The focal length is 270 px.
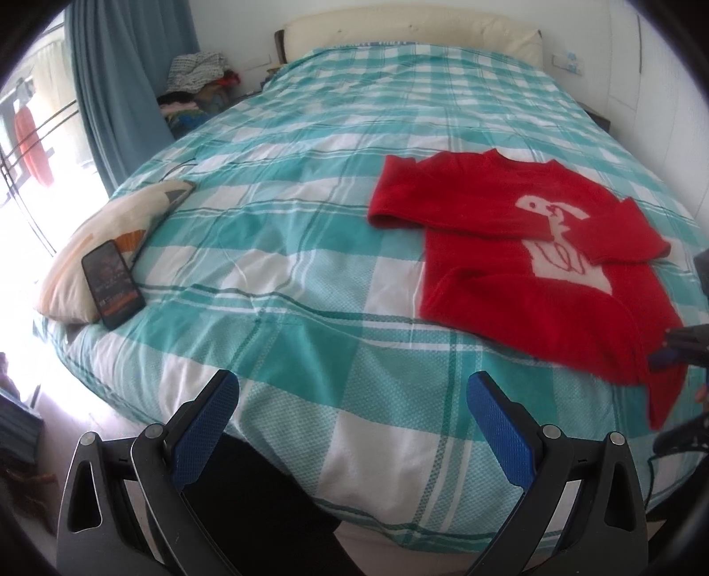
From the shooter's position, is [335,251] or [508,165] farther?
[508,165]

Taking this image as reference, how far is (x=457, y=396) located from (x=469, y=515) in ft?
0.298

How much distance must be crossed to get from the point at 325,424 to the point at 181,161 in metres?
0.814

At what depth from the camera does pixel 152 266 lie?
342 mm

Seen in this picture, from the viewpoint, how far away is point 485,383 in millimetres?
95

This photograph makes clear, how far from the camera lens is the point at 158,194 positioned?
0.415 meters

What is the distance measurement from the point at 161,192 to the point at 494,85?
134.7 centimetres

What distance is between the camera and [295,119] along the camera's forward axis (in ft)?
2.144

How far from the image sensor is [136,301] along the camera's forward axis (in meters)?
0.294

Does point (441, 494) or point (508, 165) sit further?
point (508, 165)

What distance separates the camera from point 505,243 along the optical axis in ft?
0.878

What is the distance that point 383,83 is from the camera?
896mm

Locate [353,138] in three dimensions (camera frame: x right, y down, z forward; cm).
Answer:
(0.6, -31.0, 48.0)

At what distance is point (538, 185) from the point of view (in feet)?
1.079

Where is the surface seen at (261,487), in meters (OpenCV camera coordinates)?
(-0.063, 0.135, 0.148)

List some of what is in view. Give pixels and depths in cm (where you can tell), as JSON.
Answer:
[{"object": "bed", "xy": [283, 283], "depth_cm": 27.8}, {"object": "pillow", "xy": [106, 231]}, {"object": "sweater", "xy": [523, 275], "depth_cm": 23.0}]

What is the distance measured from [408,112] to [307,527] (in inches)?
31.40

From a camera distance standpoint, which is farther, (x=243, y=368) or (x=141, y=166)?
(x=141, y=166)
